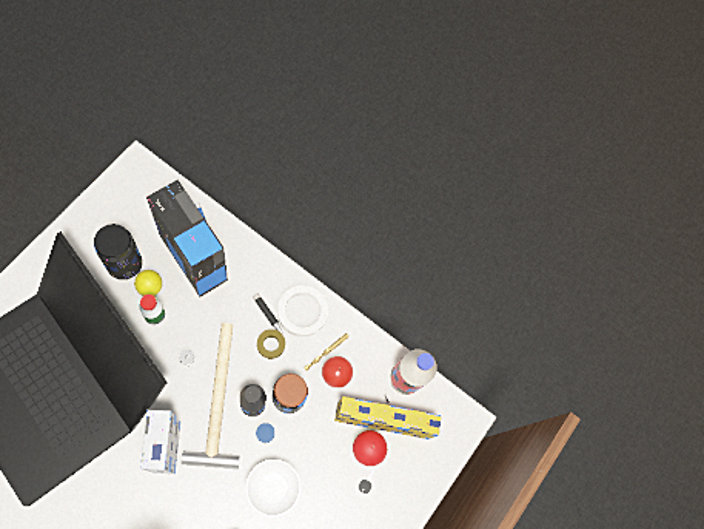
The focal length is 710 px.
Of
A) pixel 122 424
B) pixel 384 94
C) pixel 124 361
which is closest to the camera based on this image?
pixel 124 361

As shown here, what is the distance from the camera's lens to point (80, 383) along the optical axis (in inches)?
53.90

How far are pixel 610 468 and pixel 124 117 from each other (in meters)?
1.97

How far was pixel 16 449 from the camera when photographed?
1.31 m

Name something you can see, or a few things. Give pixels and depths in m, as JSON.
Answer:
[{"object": "jar", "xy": [290, 394], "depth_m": 1.334}, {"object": "laptop", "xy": [53, 378], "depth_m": 1.365}, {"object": "hammer", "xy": [216, 412], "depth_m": 1.374}, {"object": "box", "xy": [160, 441], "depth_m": 1.201}]

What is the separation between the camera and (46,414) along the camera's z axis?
4.403 feet

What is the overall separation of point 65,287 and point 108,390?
21.7cm

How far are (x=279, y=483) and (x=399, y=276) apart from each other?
3.618 feet

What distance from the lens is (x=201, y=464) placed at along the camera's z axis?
1343 millimetres

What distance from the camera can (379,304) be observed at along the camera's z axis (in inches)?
91.23

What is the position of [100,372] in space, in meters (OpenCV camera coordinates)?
(-0.486, 0.209, 1.349)

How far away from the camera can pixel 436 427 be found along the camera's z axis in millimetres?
1355

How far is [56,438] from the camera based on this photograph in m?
1.33

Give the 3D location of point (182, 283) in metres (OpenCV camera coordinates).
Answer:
(-0.357, 0.039, 1.474)

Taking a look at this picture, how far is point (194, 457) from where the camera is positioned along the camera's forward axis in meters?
1.34

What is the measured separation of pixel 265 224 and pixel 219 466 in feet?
3.73

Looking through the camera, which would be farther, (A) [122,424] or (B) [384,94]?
(B) [384,94]
